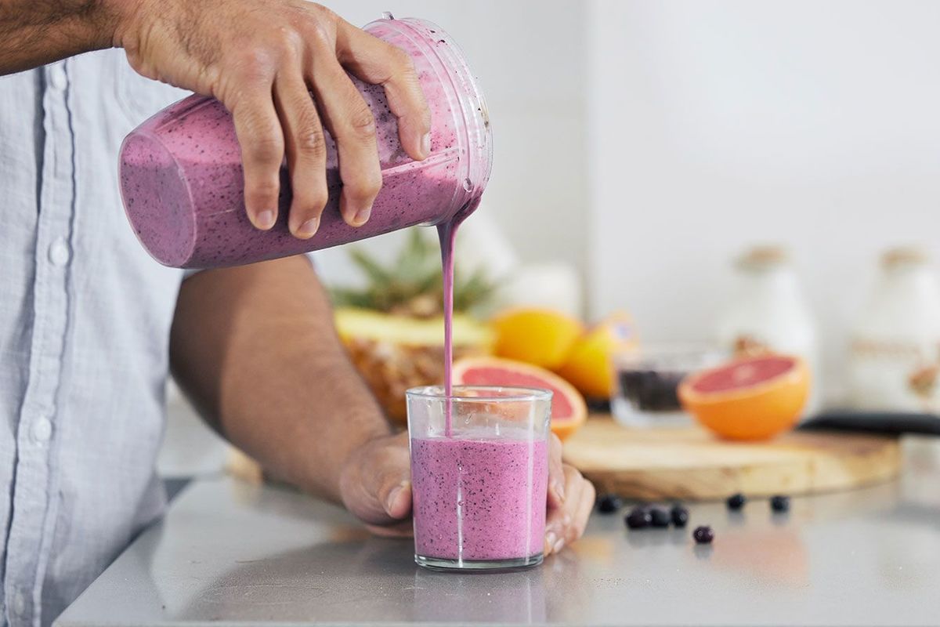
Which is nearest the camera out of the pineapple at (408,320) and the glass of pink smoothie at (479,476)?
The glass of pink smoothie.
Calculate the distance from the glass of pink smoothie at (479,476) to the pineapple at (408,320).
Approximately 53.5 cm.
What distance is the halved grapefruit at (526,378) from the camera at?
Approximately 127.2 cm.
Distance of the halved grapefruit at (526,378) relative to the clear plastic blender pitcher at (211,172)?
Approximately 50.4 cm.
What's the depth to the clear plastic blender pitcher at (211,172)?
Approximately 80.9 cm.
